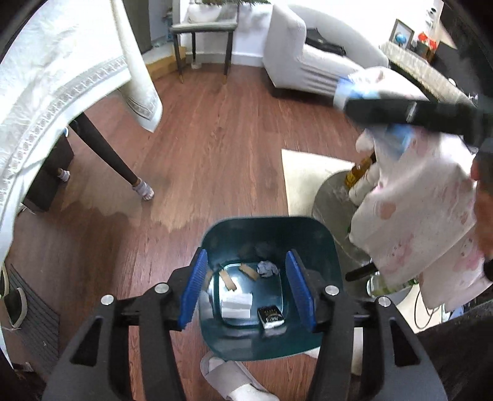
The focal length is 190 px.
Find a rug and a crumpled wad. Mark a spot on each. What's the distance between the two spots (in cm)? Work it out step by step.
Rug: at (304, 173), depth ~ 73.5 cm
Crumpled wad: at (265, 268), depth ~ 49.9 cm
Difference in the image plane ~ 35.6 cm
Depth difference = 73.5 - 49.9 = 23.6 cm
Distance = sqrt(difference in the image plane**2 + depth difference**2) = sqrt(35.6**2 + 23.6**2) = 42.7 cm
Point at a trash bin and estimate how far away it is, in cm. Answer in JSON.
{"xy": [320, 247], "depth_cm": 33.0}
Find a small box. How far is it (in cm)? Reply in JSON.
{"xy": [270, 316], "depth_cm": 41.8}
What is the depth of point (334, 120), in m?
0.978
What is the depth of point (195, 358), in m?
0.386
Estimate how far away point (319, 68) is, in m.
0.773
